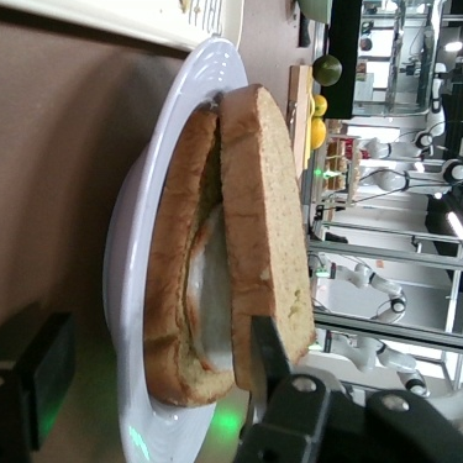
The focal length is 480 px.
To keep a napkin apart from the plate near (157,431), which side of the photo, right or left, should it be placed on?
right

Coming at the bread slice near (267,250) from the side opposite the gripper: is that from the left or right in the image?
right

